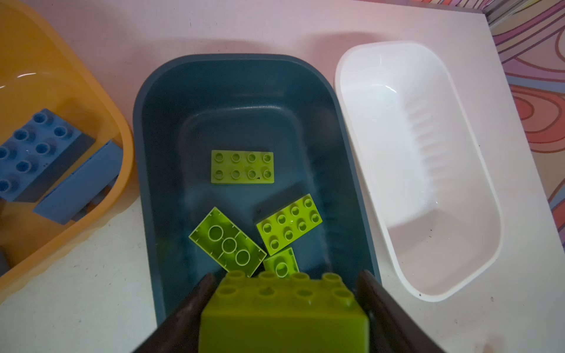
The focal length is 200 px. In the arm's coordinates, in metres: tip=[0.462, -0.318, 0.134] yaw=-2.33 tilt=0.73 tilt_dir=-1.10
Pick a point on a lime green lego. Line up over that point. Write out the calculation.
Lime green lego: at (265, 313)
Going straight down, the gripper lands at: (282, 287)
Gap right in the image ~ -0.013 m
Gap up in the image ~ 0.001 m
Image right, in the arm's axes = (cos(yaw), sin(yaw)) = (cos(-2.33), sin(-2.33)) = (-0.688, -0.725)
Image up, in the arm's axes = (-sin(yaw), cos(yaw)) = (0.725, -0.688)
Move = gap right * image right + gap up * image up = -0.013 * (-0.688, -0.725) + 0.001 * (0.725, -0.688) = (0.010, 0.009) m
New position = tip + move = (0.462, -0.318) + (0.010, 0.009) = (0.472, -0.309) m
Length of the move = sqrt(0.010**2 + 0.009**2) = 0.013 m
Lined up before the move (within 0.02 m)? 0.013 < 0.02, so yes
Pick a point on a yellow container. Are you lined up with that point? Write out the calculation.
Yellow container: at (65, 87)
Going straight down, the gripper lands at: (282, 287)
Gap right in the image ~ -0.168 m
Gap up in the image ~ 0.138 m
Image right, in the arm's axes = (cos(yaw), sin(yaw)) = (cos(-2.33), sin(-2.33)) = (-0.688, -0.725)
Image up, in the arm's axes = (-sin(yaw), cos(yaw)) = (0.725, -0.688)
Move = gap right * image right + gap up * image up = -0.168 * (-0.688, -0.725) + 0.138 * (0.725, -0.688) = (0.216, 0.027) m
New position = tip + move = (0.462, -0.318) + (0.216, 0.027) = (0.678, -0.291) m
Length of the move = sqrt(0.216**2 + 0.027**2) = 0.218 m
Lined up (within 0.02 m)? 0.218 >= 0.02, so no
